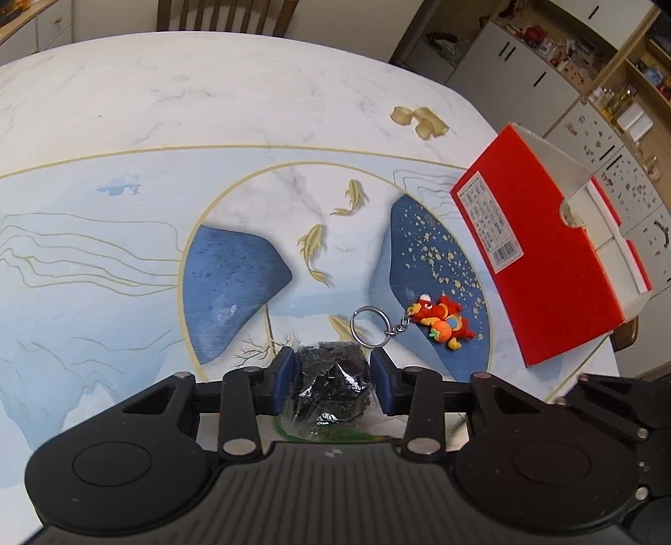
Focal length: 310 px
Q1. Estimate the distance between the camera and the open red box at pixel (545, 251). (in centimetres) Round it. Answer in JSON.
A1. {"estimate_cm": 23}

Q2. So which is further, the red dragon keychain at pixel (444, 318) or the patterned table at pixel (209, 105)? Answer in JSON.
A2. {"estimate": "patterned table"}

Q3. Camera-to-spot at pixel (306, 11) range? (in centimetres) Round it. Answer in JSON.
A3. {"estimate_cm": 84}

